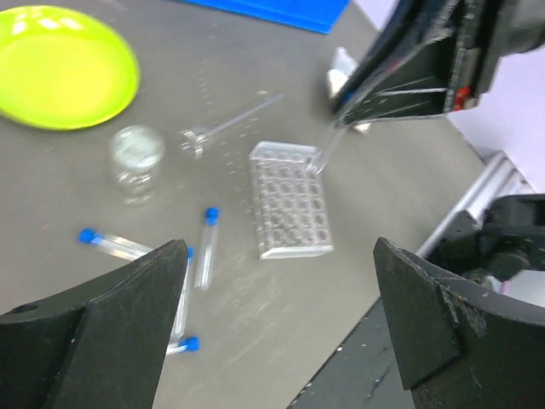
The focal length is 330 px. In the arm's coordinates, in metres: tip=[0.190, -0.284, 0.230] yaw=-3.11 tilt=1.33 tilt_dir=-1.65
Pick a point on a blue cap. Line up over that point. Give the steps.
Blue cap: at (213, 212)
Going straight down, the gripper lands at: (193, 308)
Error right in the image: about 0.008 m
Error up in the image: about 0.099 m
Image right, in the arm's axes = (cos(yaw), sin(yaw)) = (cos(-3.11), sin(-3.11)) = (-1.000, -0.032)
Image up, in the arm's axes = (-sin(yaw), cos(yaw)) = (0.032, -1.000)
Move = error right * image right + error up * image up = 0.008 * (-1.000, -0.032) + 0.099 * (0.032, -1.000) = (-0.005, -0.099) m
New position = tip + move = (0.190, -0.284) + (-0.005, -0.099) = (0.185, -0.383) m
Distance to move = sqrt((-0.005)^2 + (-0.099)^2) = 0.099 m
Lined up to begin with (within 0.02 m)? 0.099 >= 0.02, so no
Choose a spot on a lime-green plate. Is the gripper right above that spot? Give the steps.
Lime-green plate: at (71, 72)
Going straight down, the gripper lands at: (193, 308)
Error right in the image: about -0.160 m
Error up in the image: about 0.234 m
Image right, in the arm's axes = (cos(yaw), sin(yaw)) = (cos(-3.11), sin(-3.11)) = (-1.000, -0.032)
Image up, in the arm's axes = (-sin(yaw), cos(yaw)) = (0.032, -1.000)
Move = error right * image right + error up * image up = -0.160 * (-1.000, -0.032) + 0.234 * (0.032, -1.000) = (0.167, -0.229) m
New position = tip + move = (0.190, -0.284) + (0.167, -0.229) = (0.357, -0.513) m
Distance to move = sqrt(0.167^2 + (-0.229)^2) = 0.283 m
Lined up (within 0.02 m)? 0.283 >= 0.02, so no
